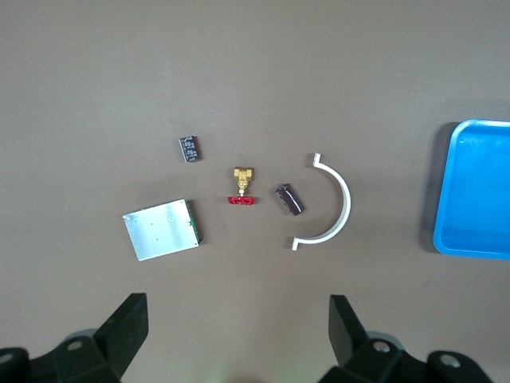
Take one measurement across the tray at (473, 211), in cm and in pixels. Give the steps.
Actual span ≈ 26.4 cm
Edges: (471, 120), (471, 256)
Apparent span = 256 − 120 = 136 px
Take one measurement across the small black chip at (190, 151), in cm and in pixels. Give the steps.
Actual span ≈ 4.9 cm
Edges: (186, 136), (193, 161)
Apparent span = √((193 − 186)² + (161 − 136)²) = 26 px
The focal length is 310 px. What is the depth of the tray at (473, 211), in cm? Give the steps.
Depth = focal length × actual span ÷ apparent span = 310 × 26.4 ÷ 136 = 60.2 cm
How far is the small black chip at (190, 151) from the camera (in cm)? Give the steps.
Depth = focal length × actual span ÷ apparent span = 310 × 4.9 ÷ 26 = 58.4 cm
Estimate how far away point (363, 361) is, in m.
0.098
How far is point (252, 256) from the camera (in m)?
0.653
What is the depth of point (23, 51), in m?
0.595
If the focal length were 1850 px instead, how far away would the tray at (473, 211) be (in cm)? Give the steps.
Depth = focal length × actual span ÷ apparent span = 1850 × 26.4 ÷ 136 = 359.1 cm
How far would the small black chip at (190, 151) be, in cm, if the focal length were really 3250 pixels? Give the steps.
Depth = focal length × actual span ÷ apparent span = 3250 × 4.9 ÷ 26 = 612.5 cm
